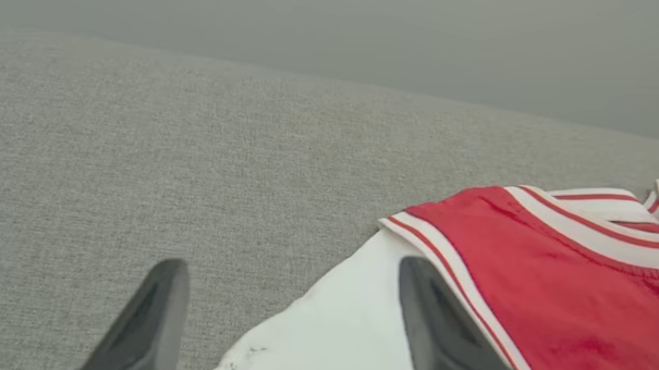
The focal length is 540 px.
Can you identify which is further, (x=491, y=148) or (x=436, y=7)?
(x=436, y=7)

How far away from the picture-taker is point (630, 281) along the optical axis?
0.267m

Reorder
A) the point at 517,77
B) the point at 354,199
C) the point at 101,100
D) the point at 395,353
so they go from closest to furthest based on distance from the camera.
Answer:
the point at 395,353, the point at 354,199, the point at 101,100, the point at 517,77

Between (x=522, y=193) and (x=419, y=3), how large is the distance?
404 millimetres

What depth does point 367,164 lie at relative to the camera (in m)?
0.312

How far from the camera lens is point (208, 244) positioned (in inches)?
9.02

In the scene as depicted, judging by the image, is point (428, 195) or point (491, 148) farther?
point (491, 148)

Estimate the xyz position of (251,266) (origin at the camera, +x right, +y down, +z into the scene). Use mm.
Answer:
(-34, 35, 225)

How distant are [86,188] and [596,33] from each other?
2.078 ft

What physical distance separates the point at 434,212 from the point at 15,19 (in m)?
0.584

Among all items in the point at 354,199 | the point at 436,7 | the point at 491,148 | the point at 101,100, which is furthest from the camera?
the point at 436,7

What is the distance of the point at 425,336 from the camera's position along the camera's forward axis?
0.283 feet

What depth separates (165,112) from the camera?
30.9 centimetres

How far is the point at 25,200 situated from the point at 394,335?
17.1 centimetres

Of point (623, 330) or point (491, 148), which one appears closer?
point (623, 330)

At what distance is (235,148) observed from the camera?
29.3 cm

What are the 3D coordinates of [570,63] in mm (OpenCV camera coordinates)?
(290, -146, 695)

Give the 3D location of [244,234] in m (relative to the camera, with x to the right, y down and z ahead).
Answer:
(-0.039, 0.023, 0.239)

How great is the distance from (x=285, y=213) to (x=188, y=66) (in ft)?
0.574

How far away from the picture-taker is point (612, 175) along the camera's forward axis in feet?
1.256

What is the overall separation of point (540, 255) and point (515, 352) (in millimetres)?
65

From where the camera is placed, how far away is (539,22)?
663 mm

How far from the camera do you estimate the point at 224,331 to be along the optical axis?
196 millimetres
